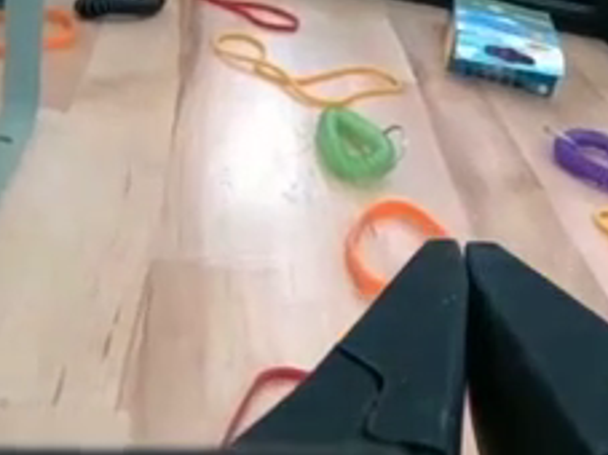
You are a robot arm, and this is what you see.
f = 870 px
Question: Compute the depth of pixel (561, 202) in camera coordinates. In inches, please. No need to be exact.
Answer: Estimated at 17 in.

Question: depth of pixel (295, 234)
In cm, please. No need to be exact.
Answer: It's roughly 35 cm from the lens.

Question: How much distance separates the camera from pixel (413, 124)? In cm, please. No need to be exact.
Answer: Around 46 cm.

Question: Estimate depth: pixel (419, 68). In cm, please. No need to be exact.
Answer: Close to 54 cm.

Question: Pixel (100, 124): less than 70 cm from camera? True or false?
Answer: true

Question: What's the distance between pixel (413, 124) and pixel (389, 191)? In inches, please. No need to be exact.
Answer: They're about 3 in apart.

